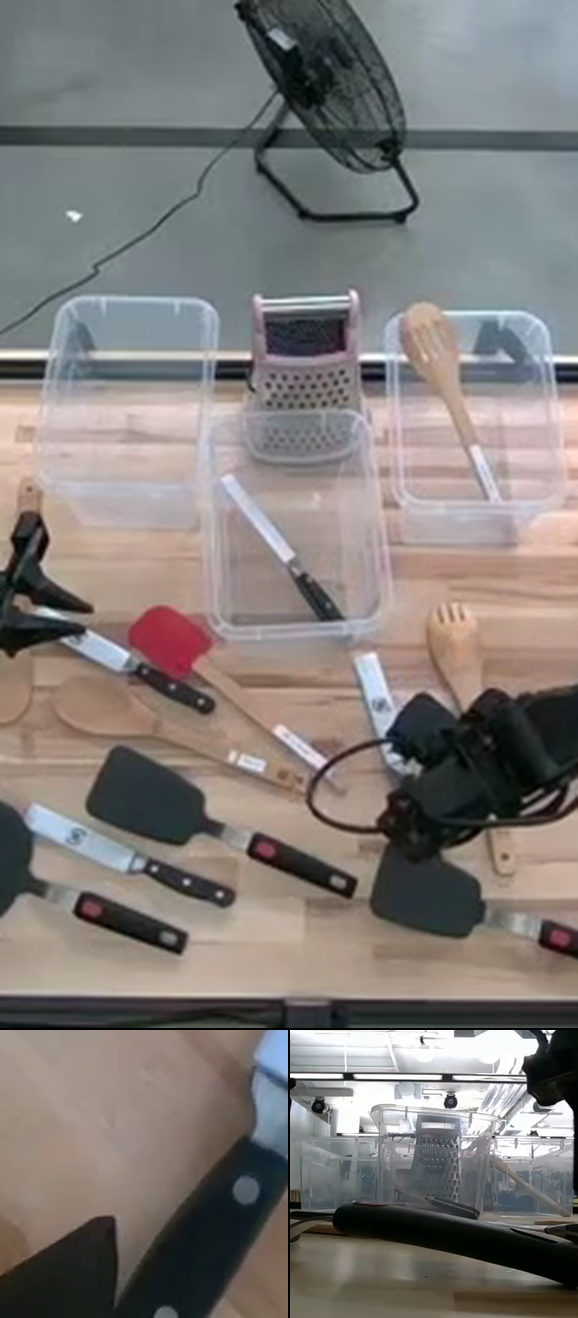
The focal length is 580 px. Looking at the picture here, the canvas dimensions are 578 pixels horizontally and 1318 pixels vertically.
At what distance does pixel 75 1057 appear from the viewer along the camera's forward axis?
15.1 cm

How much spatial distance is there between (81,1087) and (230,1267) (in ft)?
0.196

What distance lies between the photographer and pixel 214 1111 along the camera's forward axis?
0.469ft

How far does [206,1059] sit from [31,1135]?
51 millimetres

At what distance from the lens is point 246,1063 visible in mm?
139

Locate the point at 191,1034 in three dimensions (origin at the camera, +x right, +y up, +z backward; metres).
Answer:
(0.012, 0.035, -0.142)

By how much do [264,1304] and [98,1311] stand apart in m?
0.066

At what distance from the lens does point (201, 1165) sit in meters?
0.146

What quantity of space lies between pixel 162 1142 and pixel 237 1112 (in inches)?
0.82

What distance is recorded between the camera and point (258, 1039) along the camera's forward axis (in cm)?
13.8

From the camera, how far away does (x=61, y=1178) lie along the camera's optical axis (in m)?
0.156

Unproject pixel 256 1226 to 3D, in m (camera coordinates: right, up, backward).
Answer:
(0.027, -0.012, -0.133)

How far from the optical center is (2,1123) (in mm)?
159

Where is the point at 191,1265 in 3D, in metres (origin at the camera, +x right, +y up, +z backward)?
(0.012, -0.021, -0.136)

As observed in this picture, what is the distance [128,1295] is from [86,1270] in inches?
2.15

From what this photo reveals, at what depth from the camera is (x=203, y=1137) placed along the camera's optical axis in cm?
14.5

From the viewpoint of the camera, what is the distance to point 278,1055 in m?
0.133

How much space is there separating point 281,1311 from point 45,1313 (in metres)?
0.087
